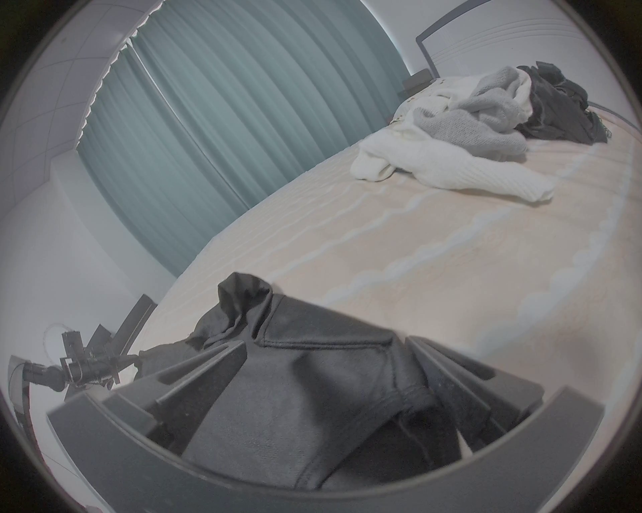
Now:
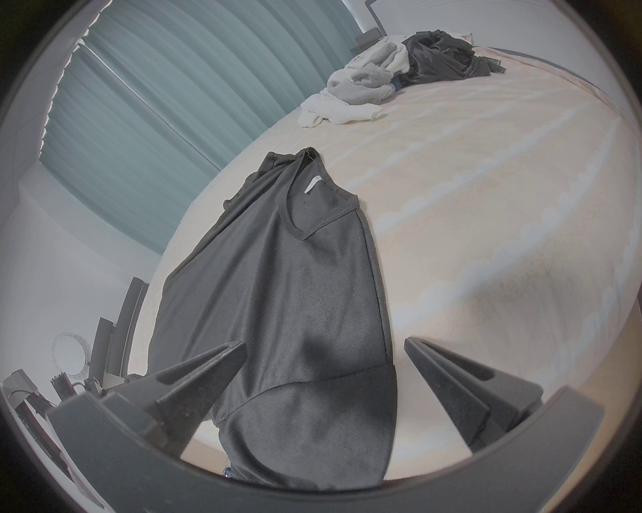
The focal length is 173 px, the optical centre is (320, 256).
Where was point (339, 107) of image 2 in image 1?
[454, 156]
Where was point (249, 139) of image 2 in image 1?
[284, 180]
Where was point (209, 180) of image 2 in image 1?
[237, 216]
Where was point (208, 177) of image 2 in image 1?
[236, 213]
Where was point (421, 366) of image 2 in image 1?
on the gripper
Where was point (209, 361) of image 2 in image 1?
on the gripper
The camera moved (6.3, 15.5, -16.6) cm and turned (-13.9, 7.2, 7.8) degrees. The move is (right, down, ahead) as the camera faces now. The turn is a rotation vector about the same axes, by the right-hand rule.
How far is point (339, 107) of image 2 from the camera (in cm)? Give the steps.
In image 1: (454, 156)
Lens distortion: too large to triangulate
Estimated depth: about 28.3 cm
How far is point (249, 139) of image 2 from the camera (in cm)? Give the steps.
In image 1: (284, 180)
Lens distortion: too large to triangulate
Estimated depth: about 127.2 cm
